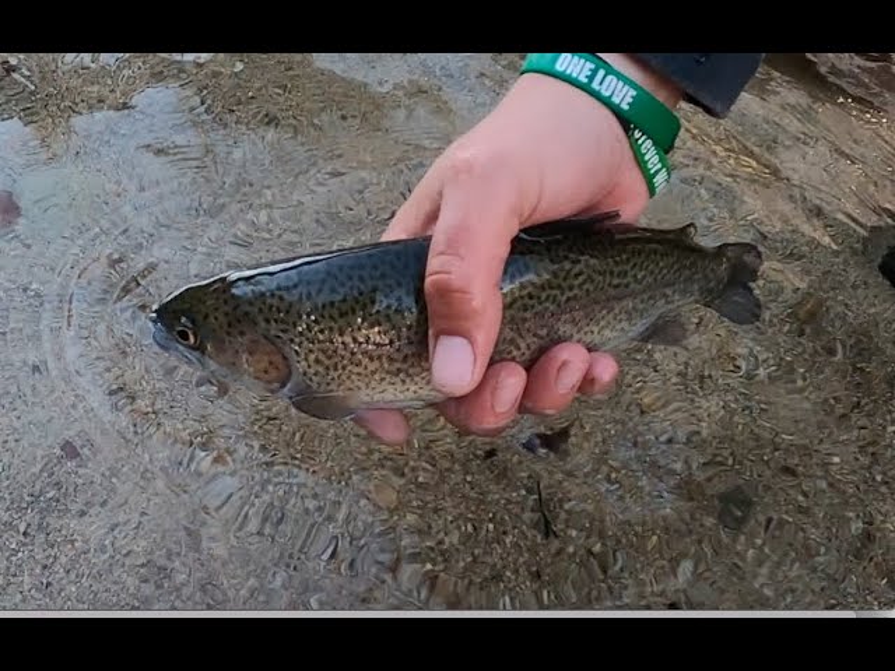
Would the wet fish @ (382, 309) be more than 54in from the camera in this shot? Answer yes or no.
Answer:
No
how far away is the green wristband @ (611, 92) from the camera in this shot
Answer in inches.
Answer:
Estimated at 23.8in.
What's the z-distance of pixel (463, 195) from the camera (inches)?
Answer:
The camera is 21.8in from pixel (463, 195).
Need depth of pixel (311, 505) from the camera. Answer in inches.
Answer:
Depth: 25.3in.
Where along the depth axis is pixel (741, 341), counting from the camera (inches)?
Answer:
27.9in from the camera.
